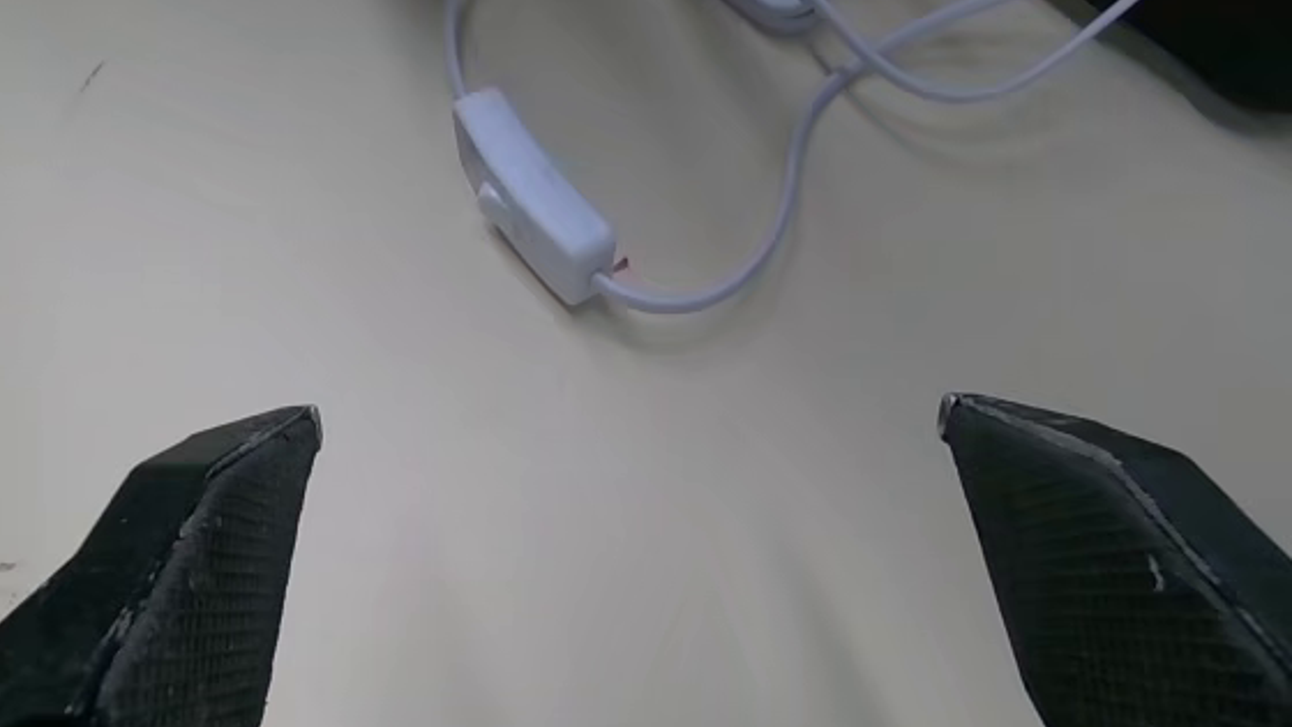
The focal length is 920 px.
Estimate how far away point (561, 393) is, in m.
0.23
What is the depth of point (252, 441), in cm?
8.6
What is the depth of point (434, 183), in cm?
24.7
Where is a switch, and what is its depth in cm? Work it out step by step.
Position in the image: (531, 201)
Endpoints: (454, 107), (593, 277)
Apparent size = sqrt((593 - 454)**2 + (277 - 107)**2) = 220 px
Actual size ~ 5.6 cm
Depth = focal length * actual size / apparent size = 920 * 5.6 / 220 = 23.4 cm
